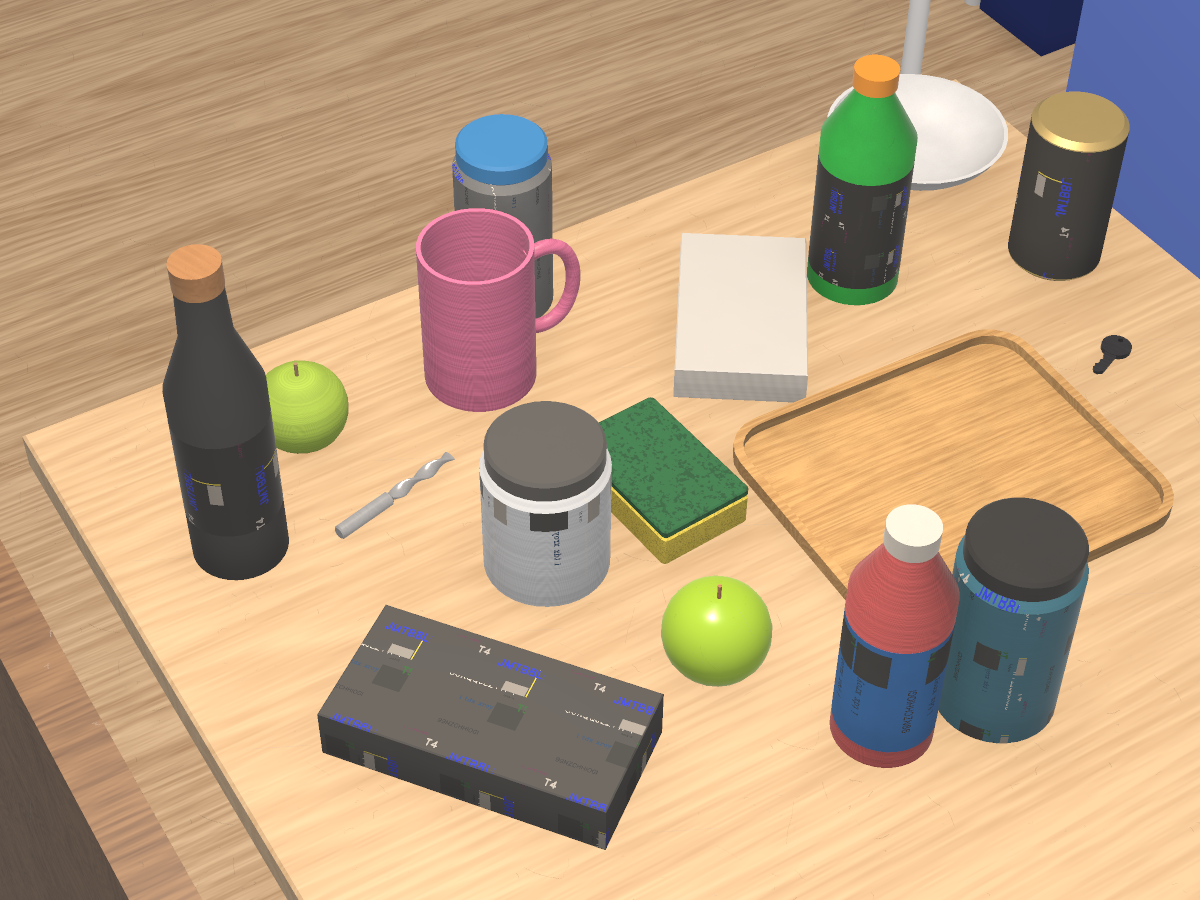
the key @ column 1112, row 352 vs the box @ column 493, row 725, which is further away the key
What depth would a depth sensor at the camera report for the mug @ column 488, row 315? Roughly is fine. around 1.4 m
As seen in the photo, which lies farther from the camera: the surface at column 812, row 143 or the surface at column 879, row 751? the surface at column 812, row 143
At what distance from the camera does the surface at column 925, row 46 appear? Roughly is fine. around 3.3 m
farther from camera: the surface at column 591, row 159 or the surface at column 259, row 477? the surface at column 591, row 159
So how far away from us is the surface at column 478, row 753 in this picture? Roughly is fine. around 1.2 m
